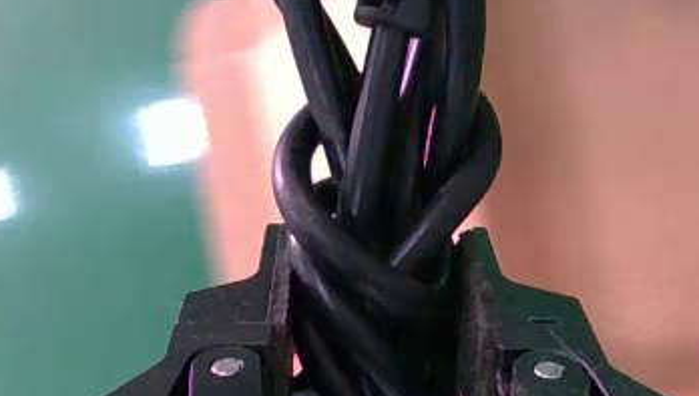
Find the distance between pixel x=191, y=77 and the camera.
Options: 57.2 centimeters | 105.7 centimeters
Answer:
57.2 centimeters
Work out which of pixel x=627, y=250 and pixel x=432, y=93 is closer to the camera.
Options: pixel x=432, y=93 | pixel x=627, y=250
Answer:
pixel x=432, y=93
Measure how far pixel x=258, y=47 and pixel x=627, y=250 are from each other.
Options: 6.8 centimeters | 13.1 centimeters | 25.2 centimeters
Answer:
25.2 centimeters
